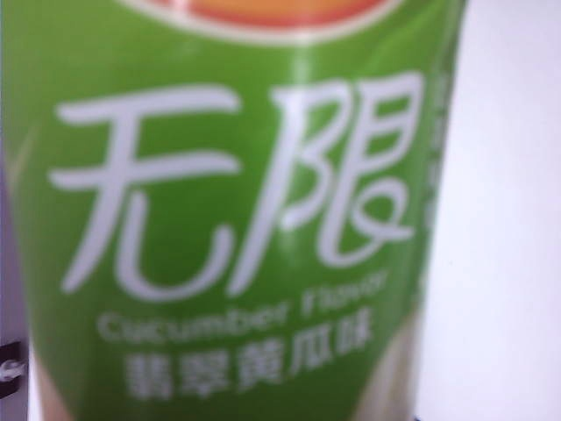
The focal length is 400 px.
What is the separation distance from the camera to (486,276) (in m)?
0.266

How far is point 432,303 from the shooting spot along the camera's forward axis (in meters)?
0.270

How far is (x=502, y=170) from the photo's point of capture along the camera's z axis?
0.271 m

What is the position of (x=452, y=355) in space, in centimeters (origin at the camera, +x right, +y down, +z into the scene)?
(10.9, 9.5, 26.5)

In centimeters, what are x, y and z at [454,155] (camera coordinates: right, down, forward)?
(11.6, -3.9, 27.7)

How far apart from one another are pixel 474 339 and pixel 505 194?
0.325 feet

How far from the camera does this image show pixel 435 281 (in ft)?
0.889

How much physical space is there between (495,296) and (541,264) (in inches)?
1.40

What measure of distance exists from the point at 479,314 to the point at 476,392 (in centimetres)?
5.0

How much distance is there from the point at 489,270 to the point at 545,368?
2.73 inches

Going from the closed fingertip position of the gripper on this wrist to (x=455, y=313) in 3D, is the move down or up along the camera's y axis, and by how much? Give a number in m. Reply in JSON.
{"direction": "down", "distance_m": 0.030}

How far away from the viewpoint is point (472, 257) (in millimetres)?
269

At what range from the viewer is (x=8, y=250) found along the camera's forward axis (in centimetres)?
70.7

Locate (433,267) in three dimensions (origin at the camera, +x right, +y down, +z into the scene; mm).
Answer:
(99, 38, 272)

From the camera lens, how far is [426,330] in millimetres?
269

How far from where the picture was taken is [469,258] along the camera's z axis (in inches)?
10.59

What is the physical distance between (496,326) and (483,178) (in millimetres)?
99

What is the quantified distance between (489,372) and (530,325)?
4.0 cm

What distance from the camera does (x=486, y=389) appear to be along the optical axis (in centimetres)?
25.9

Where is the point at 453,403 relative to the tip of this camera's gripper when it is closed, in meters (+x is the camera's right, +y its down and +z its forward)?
(0.118, 0.088, 0.167)

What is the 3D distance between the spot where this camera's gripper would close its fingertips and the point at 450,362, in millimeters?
215
